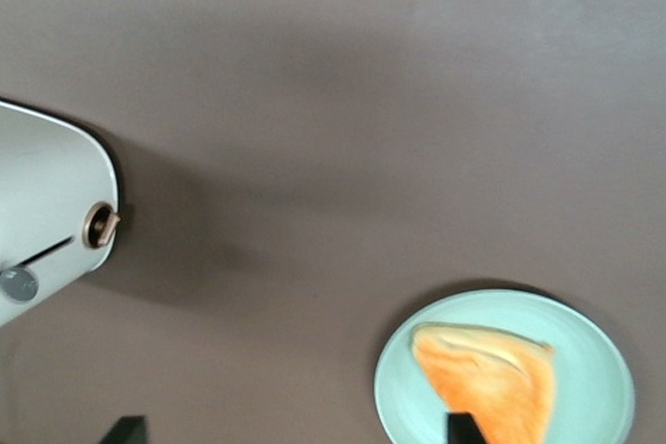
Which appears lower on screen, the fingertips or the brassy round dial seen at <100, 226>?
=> the fingertips
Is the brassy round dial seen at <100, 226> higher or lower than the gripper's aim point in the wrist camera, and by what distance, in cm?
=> 2.0 cm up
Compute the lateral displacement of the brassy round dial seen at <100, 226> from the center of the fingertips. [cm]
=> 17.9 cm left
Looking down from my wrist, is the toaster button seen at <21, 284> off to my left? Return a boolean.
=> true
